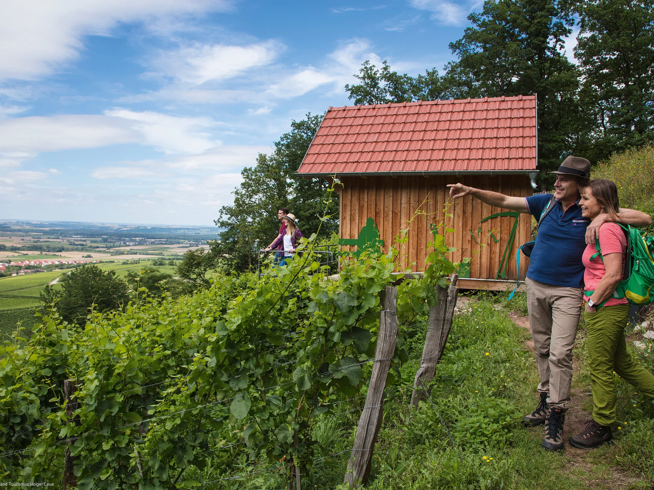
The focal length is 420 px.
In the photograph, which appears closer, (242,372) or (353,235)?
(242,372)

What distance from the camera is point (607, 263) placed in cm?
269

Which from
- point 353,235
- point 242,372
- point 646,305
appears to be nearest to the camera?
point 242,372

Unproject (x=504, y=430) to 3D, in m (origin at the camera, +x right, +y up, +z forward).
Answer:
(1.30, -1.36, 3.05)

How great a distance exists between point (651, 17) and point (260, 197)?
27561 mm

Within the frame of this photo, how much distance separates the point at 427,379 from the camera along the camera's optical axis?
11.7 feet

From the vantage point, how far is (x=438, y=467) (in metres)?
2.72

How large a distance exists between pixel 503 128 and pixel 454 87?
22.5 m

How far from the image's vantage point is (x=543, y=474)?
267 centimetres

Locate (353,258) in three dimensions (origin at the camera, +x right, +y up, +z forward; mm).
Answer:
(176, -91, 2802)

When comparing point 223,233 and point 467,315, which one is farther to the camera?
point 223,233

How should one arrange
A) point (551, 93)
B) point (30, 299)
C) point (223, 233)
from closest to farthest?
point (551, 93) < point (223, 233) < point (30, 299)

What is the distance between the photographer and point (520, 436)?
306 centimetres

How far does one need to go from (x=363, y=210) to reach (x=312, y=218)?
18752mm

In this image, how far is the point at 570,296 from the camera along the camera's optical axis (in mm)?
2963

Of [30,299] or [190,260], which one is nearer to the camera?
[190,260]

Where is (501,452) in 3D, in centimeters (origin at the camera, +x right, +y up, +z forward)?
(119, -142, 284)

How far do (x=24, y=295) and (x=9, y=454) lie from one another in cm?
5011

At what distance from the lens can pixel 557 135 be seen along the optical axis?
2471 centimetres

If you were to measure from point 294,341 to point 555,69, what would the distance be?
30058 mm

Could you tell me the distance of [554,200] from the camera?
318 centimetres

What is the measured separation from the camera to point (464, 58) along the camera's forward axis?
91.7ft

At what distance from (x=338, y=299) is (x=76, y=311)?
33.2 meters
